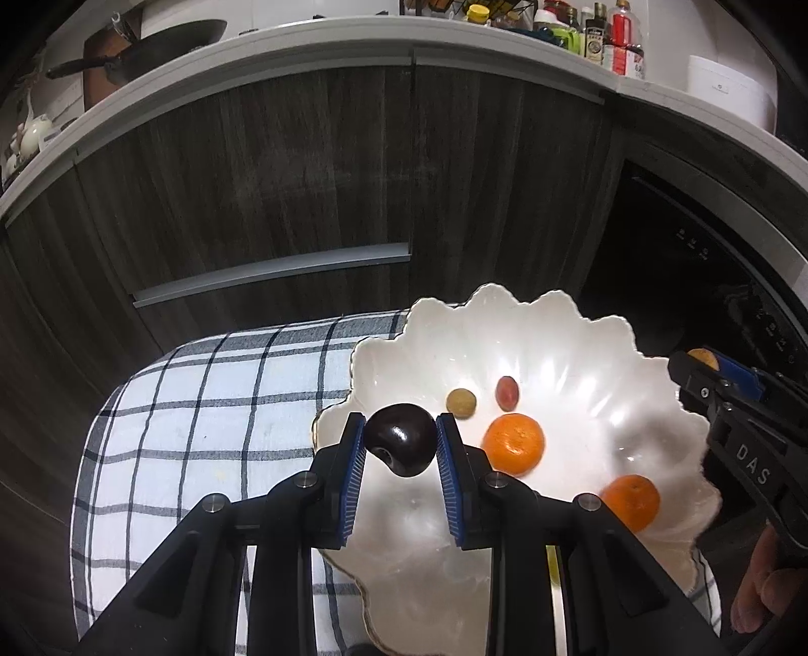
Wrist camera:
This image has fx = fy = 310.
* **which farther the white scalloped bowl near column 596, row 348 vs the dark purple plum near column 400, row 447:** white scalloped bowl
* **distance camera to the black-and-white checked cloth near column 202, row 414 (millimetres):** 238
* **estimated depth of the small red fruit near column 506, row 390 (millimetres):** 239
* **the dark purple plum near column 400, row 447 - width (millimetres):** 28
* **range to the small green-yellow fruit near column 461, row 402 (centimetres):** 23
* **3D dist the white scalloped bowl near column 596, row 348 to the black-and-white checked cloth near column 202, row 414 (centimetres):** 36
